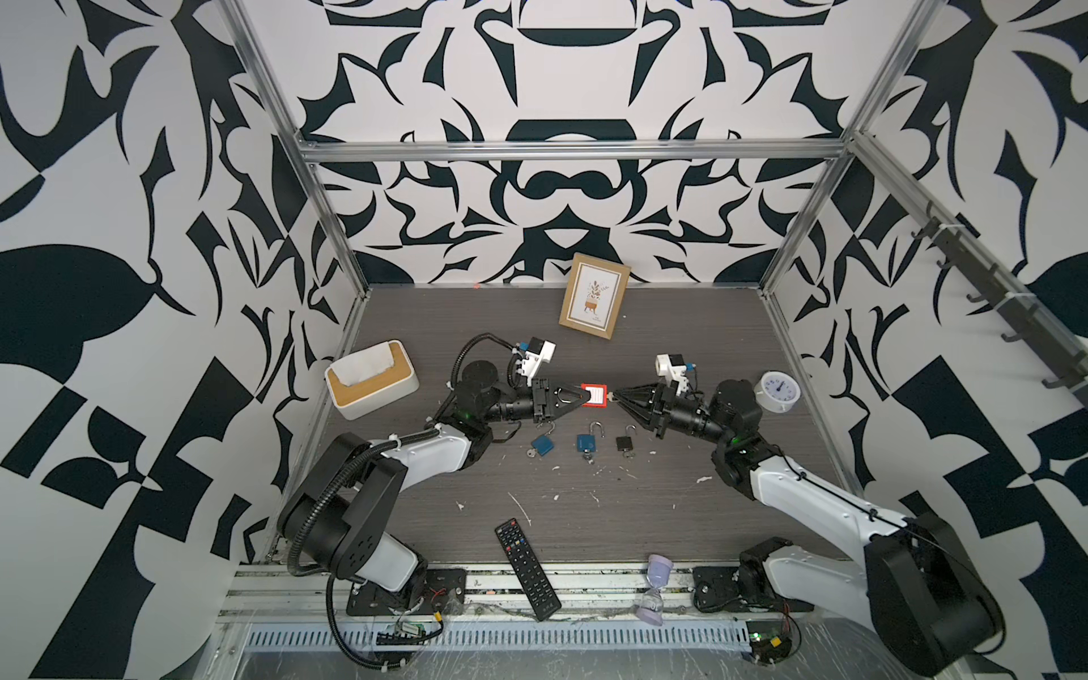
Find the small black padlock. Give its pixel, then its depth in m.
(624, 443), 0.937 m
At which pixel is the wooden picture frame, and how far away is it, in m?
(595, 290), 1.090 m
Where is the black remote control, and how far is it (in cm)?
(544, 601), 72.8 cm
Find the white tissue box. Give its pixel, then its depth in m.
(367, 381), 0.975 m
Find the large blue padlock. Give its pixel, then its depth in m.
(544, 443), 0.938 m
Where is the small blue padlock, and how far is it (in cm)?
(586, 442), 93.2 cm
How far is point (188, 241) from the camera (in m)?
0.676
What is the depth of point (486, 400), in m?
0.677
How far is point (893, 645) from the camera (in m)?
0.440
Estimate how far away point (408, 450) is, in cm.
53.2
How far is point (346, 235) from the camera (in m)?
1.150
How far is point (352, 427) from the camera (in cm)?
96.3
